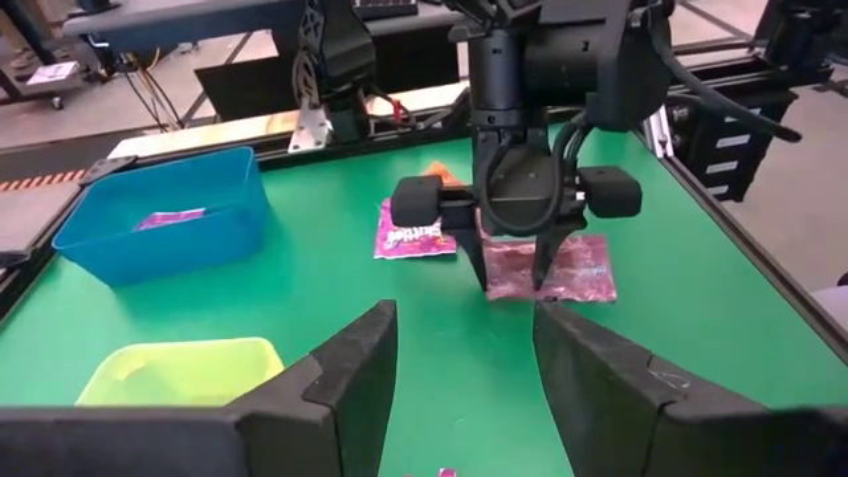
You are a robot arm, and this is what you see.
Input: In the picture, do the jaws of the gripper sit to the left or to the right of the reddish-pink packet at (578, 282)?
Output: Left.
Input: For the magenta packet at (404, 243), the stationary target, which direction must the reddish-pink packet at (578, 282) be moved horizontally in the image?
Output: Left.
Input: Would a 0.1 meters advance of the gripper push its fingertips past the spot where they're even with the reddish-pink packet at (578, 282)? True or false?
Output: False.
